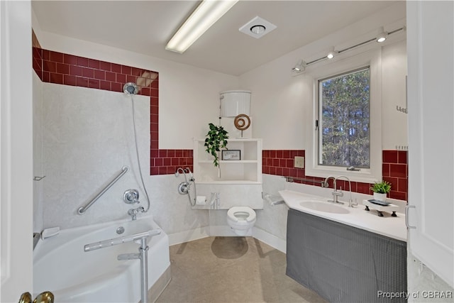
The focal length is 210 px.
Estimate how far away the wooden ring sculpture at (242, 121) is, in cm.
320.9
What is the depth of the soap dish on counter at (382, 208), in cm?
163.5
